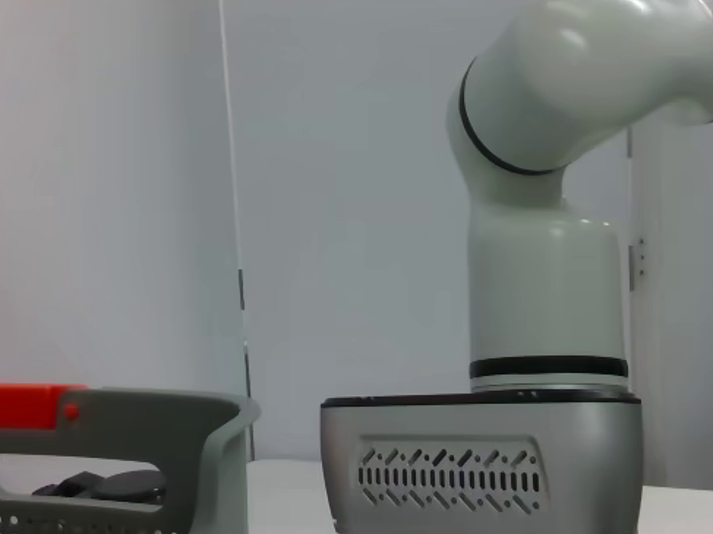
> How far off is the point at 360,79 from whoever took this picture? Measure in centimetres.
Its depth is about 90 centimetres.
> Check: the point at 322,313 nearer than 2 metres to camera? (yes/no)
Yes.
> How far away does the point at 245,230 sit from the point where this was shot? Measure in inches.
Its depth is about 37 inches.
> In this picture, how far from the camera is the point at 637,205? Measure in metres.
It's 0.86 metres away.
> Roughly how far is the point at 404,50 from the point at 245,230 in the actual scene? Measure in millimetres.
That's roughly 248 millimetres.
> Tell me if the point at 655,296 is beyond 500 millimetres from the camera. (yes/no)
Yes.
